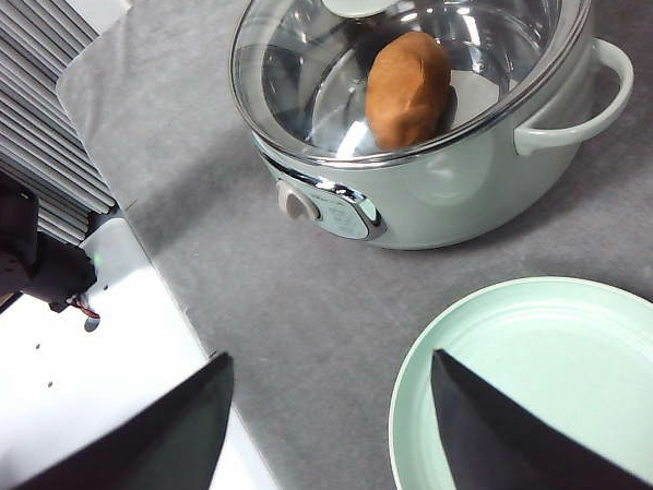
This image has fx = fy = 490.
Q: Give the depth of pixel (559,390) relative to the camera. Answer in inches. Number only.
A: 12.4
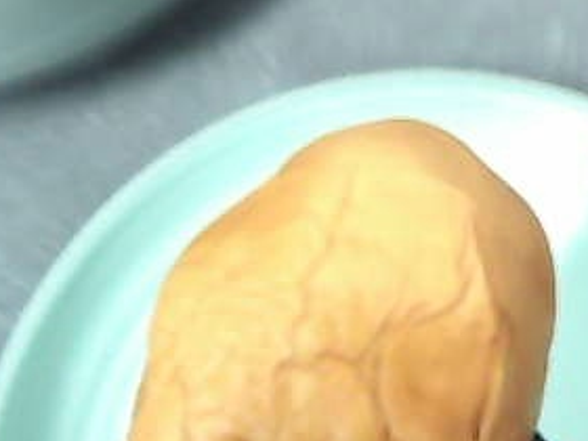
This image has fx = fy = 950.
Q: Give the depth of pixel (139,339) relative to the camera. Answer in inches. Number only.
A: 9.5
